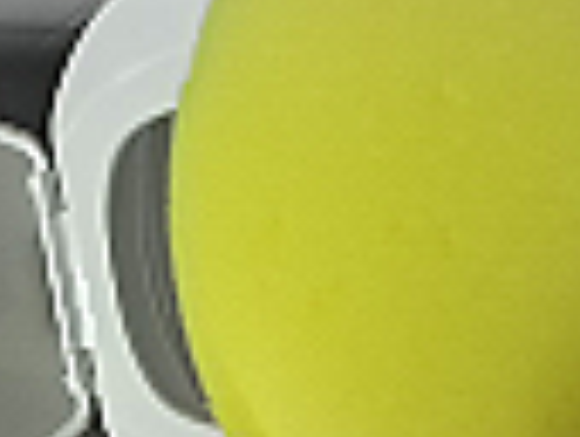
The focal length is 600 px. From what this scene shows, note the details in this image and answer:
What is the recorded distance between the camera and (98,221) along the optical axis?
0.499m

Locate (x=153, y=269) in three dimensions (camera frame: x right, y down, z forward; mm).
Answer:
(-117, 45, 512)

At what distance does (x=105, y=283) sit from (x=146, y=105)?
164 mm

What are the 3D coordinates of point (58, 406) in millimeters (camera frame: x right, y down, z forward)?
(-214, 174, 540)

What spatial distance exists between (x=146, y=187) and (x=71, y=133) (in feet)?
0.271

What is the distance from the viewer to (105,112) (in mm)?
461

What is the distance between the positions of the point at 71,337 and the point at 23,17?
0.975ft

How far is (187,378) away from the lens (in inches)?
18.79

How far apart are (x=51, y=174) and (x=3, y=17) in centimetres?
14.9

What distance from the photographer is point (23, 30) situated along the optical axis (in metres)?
0.596

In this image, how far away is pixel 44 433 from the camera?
53.2 centimetres

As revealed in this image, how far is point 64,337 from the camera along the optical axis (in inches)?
21.37

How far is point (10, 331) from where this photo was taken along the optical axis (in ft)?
1.754

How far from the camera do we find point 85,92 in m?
0.477
